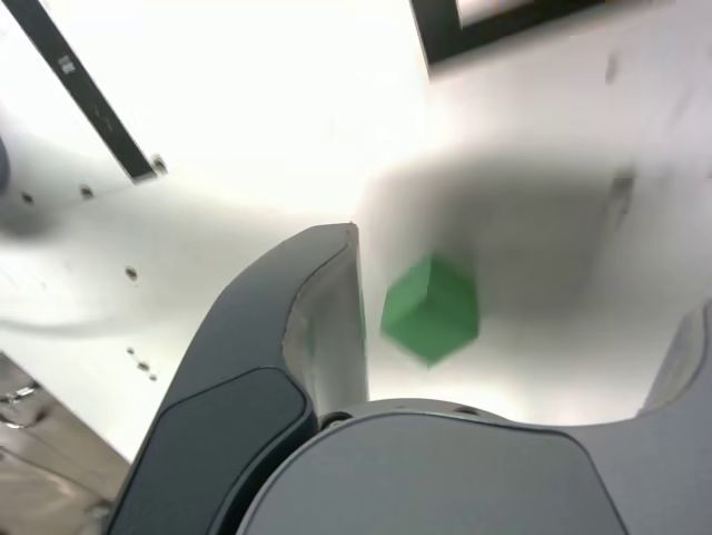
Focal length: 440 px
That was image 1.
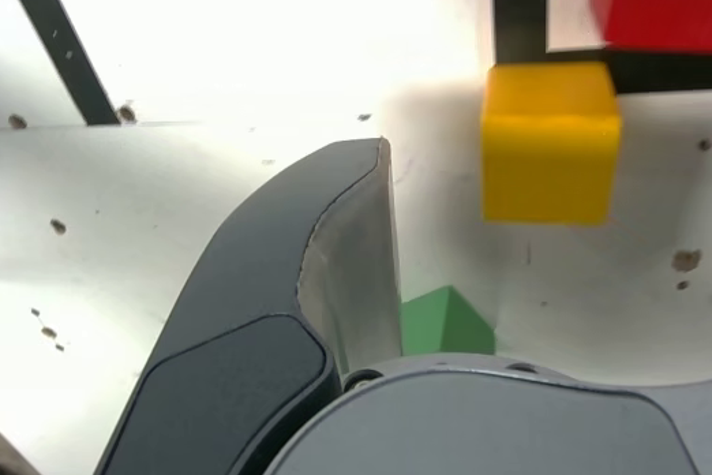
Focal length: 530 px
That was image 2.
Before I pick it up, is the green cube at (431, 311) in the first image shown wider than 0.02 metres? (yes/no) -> Yes
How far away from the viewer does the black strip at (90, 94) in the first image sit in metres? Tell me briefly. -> Around 0.237 metres.
